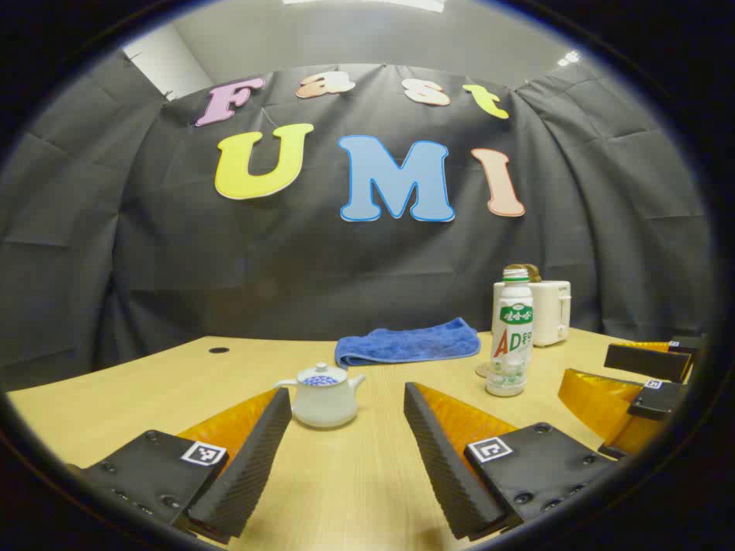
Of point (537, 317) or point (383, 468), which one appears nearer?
point (383, 468)

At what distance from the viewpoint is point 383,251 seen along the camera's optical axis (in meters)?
0.70

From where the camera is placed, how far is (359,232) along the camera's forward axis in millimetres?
693

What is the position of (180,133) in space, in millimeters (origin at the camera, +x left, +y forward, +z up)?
(736, 636, 672)

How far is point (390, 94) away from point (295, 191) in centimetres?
57.7

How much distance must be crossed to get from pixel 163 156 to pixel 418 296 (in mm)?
1102

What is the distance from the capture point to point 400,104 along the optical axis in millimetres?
695

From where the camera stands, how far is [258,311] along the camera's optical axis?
689mm

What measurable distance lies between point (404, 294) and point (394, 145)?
52.6cm

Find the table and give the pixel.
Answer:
(115,400)

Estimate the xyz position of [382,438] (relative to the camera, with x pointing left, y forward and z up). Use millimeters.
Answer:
(-22, 236, -215)

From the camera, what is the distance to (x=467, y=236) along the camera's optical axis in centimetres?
71.8

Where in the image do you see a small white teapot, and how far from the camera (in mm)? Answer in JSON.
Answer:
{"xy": [325, 396], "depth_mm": 256}

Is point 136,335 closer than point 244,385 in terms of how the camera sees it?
No

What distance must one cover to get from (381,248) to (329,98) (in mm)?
667

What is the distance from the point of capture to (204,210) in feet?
2.09

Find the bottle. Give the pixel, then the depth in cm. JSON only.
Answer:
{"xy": [511, 333], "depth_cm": 28.8}

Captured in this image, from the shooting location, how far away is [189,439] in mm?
59

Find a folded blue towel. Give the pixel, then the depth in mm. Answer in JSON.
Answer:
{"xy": [410, 343], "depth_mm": 552}

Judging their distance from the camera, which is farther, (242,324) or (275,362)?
(242,324)

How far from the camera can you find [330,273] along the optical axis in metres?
0.69
